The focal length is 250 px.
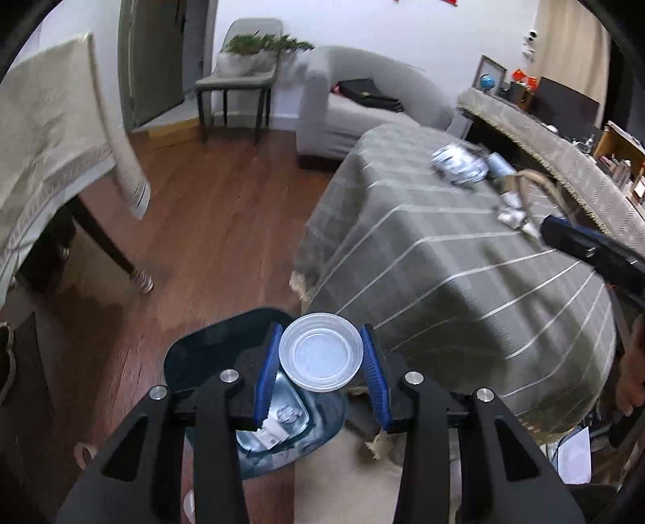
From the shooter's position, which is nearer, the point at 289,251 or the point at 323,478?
the point at 323,478

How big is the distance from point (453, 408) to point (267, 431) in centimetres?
50.6

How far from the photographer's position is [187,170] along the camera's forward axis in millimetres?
1077

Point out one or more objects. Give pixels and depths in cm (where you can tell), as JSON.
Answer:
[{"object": "open trash bin", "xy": [261, 455], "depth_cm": 41.0}, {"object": "clear plastic cup", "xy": [320, 354]}, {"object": "covered sideboard", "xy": [564, 150]}]

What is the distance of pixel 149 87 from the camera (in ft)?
4.52

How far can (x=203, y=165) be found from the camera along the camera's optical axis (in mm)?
1119

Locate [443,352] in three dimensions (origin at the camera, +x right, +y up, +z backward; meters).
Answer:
(0.105, -0.072, -0.184)

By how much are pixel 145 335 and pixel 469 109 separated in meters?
2.05

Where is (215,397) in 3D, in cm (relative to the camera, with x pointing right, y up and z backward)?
(-3.2, -4.0, -6.3)

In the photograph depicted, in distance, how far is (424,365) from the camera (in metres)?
0.22

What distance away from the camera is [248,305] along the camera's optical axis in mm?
685

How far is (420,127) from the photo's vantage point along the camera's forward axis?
37.4 cm

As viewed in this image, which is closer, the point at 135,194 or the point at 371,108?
the point at 135,194

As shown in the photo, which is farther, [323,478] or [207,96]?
[207,96]

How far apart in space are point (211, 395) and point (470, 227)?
0.22 metres

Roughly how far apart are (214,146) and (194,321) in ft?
3.70

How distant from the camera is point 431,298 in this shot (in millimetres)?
157

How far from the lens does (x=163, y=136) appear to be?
1.19 metres
